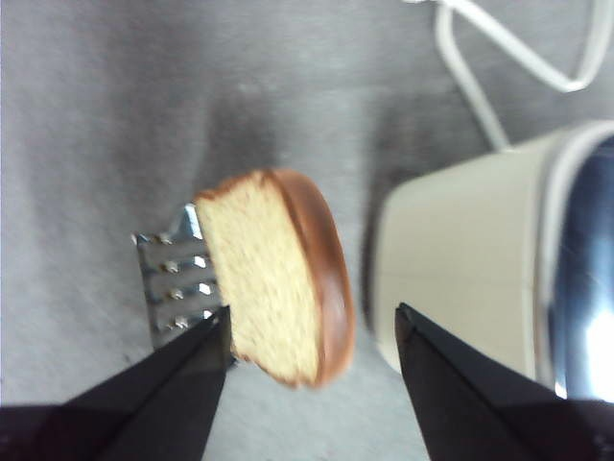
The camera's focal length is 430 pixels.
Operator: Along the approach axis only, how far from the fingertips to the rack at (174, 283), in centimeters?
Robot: 16.2 centimeters
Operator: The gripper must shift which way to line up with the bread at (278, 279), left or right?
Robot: Left
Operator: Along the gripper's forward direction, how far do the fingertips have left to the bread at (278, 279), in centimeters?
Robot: 7.1 centimeters
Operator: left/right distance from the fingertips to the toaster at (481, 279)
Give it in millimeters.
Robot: 77 millimeters to the right
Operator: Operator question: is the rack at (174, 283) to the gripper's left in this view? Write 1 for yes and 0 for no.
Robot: 1
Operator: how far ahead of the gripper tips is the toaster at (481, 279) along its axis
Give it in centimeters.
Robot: 7.9 centimeters
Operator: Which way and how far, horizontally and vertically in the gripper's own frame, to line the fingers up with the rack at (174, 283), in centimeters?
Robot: 9.7 centimeters to the left, then 6.7 centimeters down
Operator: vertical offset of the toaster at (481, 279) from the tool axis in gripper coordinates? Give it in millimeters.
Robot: 23 millimeters down
